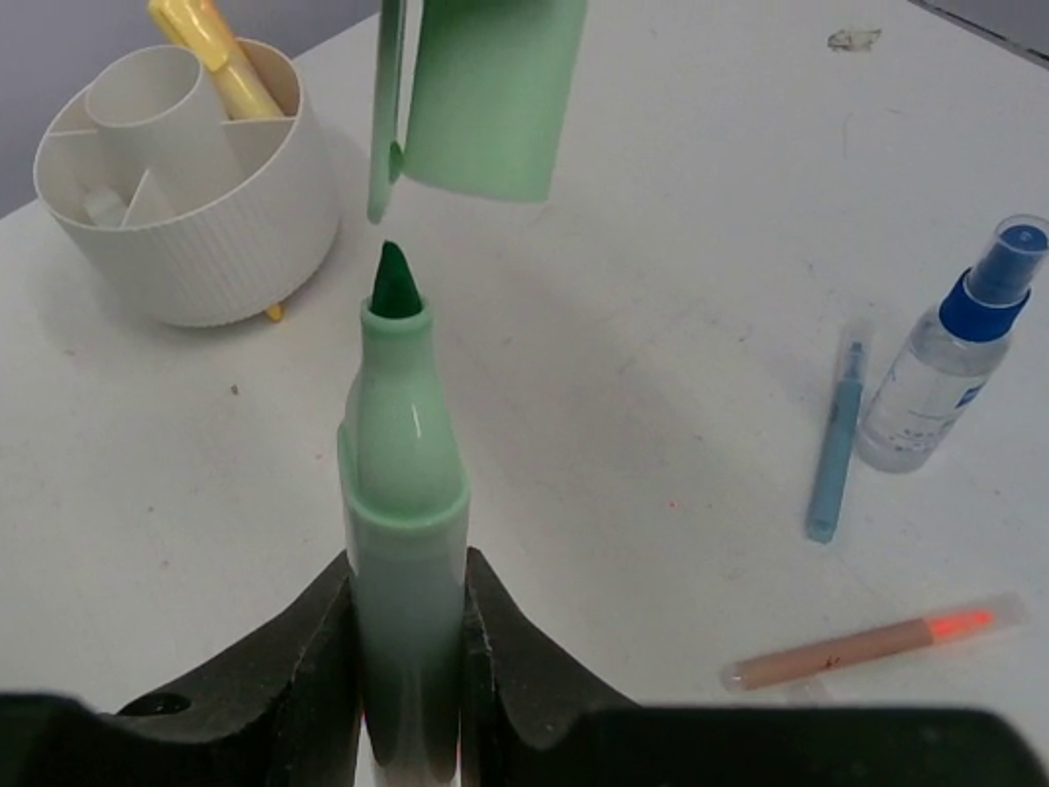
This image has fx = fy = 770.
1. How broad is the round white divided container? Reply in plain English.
The round white divided container measures 14.3 centimetres across.
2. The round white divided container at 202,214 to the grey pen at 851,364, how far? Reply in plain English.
The distance from the round white divided container at 202,214 to the grey pen at 851,364 is 31.8 centimetres.
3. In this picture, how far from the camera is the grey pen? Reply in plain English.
In camera coordinates, the grey pen has a depth of 36.5 centimetres.
